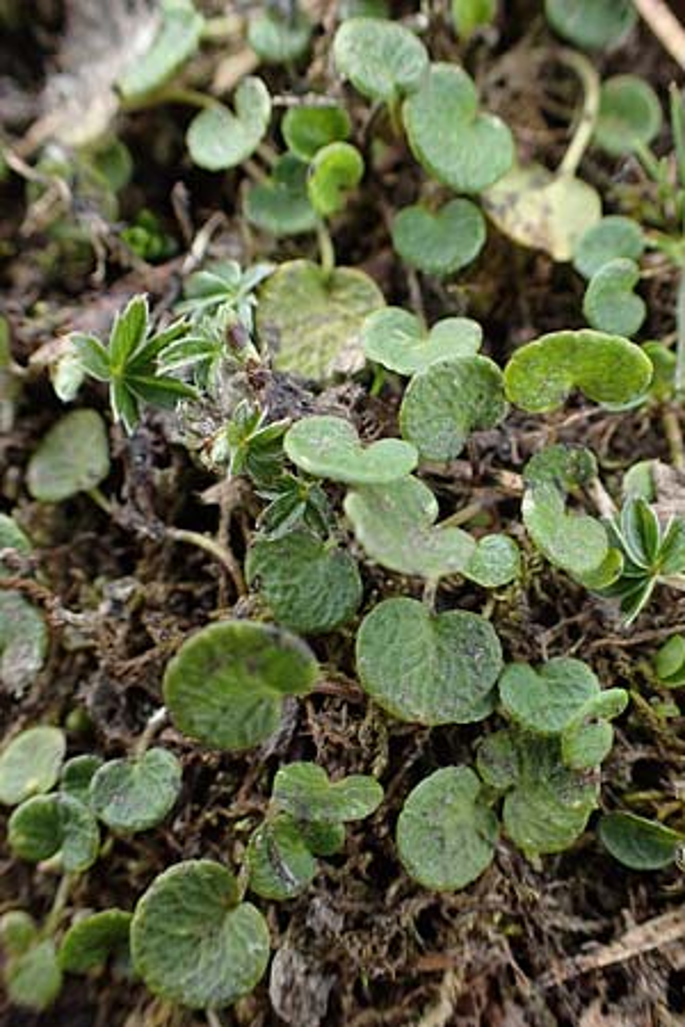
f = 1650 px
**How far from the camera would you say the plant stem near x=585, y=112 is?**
14.0 centimetres.

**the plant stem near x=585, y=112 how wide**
0.1 centimetres.

